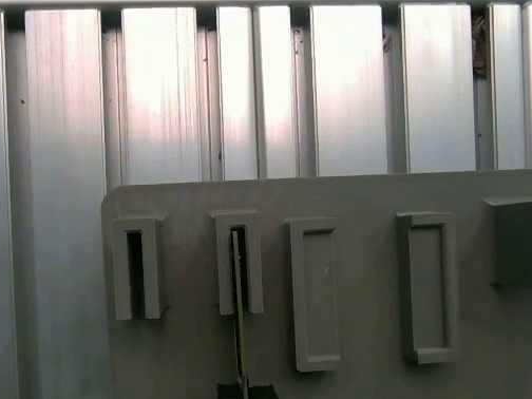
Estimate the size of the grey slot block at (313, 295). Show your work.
Physical size ≈ 5.8 cm
Edges: (311, 219), (316, 371)
Apparent size = √((316 - 311)² + (371 - 219)²) = 152 px
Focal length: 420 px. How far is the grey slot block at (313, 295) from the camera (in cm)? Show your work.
Distance = focal length · physical size / apparent size = 420 · 5.8 / 152 = 16.0 cm
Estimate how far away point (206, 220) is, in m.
0.166
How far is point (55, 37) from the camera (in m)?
0.172
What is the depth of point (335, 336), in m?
0.161
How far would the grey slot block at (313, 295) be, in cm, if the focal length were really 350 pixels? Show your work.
Distance = focal length · physical size / apparent size = 350 · 5.8 / 152 = 13.4 cm
